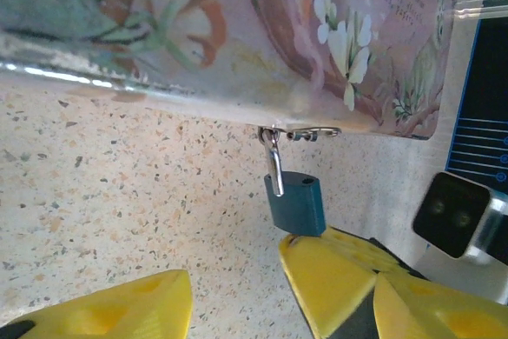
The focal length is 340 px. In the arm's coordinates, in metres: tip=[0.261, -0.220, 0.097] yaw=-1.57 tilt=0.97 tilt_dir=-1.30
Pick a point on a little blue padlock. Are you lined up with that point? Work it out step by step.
Little blue padlock: pixel (298, 211)
Spot straight below the gripper: (117, 214)
Offset right in the image ≈ 0.043 m
Offset up in the image ≈ 0.002 m
Image right, in the arm's axes = (cos(yaw), sin(yaw)) = (cos(-1.57), sin(-1.57)) = (0.001, -1.000)
Image up, in the arm's axes = (-sin(yaw), cos(yaw)) = (1.000, 0.001)
Move = offset right × image right + offset up × image up = 0.043 × (0.001, -1.000) + 0.002 × (1.000, 0.001) = (0.002, -0.043) m
Goal = tip + move = (0.261, -0.220) + (0.002, -0.043) = (0.263, -0.263) m
Length of the move = √(0.002² + (-0.043)²) = 0.043 m
Lined up (within 0.02 m)? 0.043 ≥ 0.02, so no
